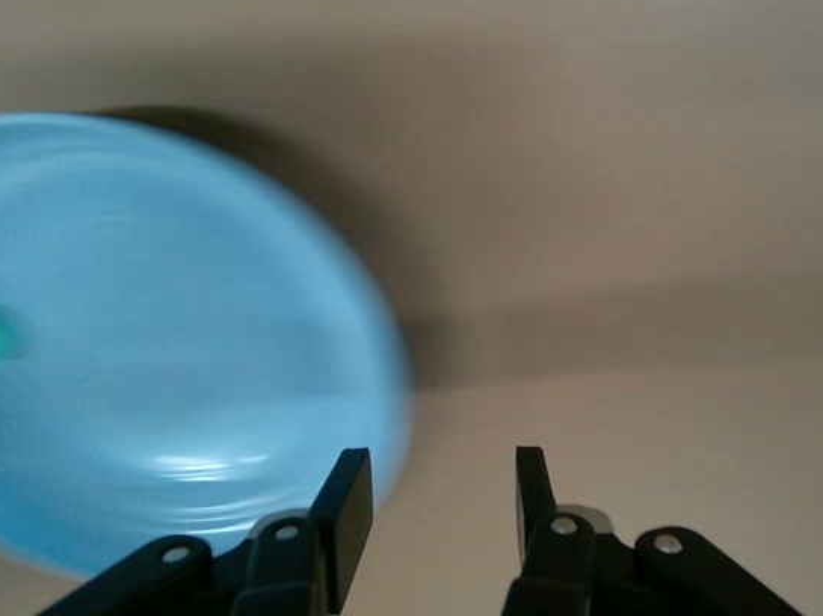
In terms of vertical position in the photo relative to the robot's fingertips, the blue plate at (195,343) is further up.
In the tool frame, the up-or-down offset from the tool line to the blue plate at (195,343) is 1 inch up.
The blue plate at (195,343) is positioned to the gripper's left.
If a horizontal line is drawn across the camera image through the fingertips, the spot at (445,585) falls below it.
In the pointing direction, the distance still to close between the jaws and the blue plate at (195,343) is 2 inches.
